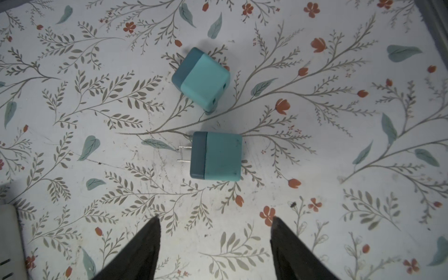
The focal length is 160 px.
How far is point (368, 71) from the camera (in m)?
0.16
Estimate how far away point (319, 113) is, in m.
0.16
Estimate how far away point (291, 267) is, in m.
0.08
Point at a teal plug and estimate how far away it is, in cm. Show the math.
Pixel: (217, 149)
Opposite edges: (208, 179), (211, 132)
Size in the image = √((211 - 208)² + (179 - 132)²) = 47 px
Actual size ≈ 4.0 cm
Distance = focal length · actual size / size in the image = 160 · 4.0 / 47 = 13.6 cm
